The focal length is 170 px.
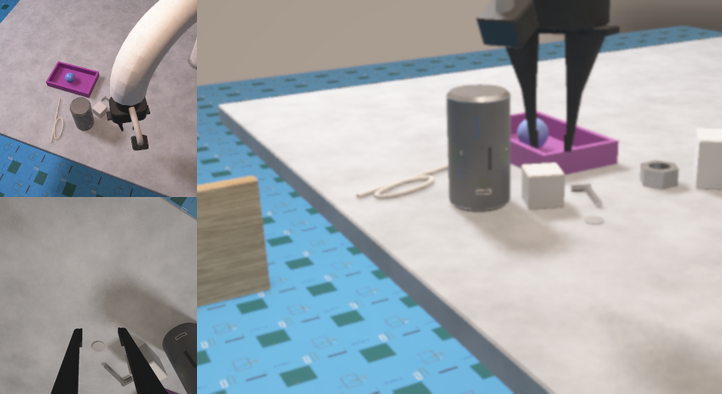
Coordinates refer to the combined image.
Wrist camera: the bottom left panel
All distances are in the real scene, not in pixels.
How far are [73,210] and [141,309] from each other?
0.500 feet

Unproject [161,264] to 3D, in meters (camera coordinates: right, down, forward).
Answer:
(0.077, -0.038, 0.217)

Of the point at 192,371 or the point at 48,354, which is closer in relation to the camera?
the point at 192,371

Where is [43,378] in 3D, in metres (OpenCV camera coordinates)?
(-0.093, 0.141, 0.292)

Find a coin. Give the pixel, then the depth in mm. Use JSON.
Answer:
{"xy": [98, 346], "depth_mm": 264}

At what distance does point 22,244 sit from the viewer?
19.9 cm

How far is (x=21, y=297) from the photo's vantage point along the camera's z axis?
22.7 centimetres

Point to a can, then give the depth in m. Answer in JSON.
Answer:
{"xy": [194, 357], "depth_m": 0.200}

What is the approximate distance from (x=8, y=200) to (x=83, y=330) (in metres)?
0.184

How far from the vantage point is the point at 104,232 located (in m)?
0.198

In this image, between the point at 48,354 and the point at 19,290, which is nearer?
the point at 19,290

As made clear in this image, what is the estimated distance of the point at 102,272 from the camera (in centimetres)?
21.8

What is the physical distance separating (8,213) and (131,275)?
0.158 meters

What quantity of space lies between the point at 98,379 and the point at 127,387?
2.13 inches

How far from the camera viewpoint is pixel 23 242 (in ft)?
0.651

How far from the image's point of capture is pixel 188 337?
22.6cm

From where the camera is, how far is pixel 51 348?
26.6cm

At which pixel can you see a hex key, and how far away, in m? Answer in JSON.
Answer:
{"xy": [118, 377], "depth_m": 0.287}

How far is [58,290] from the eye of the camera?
226 millimetres
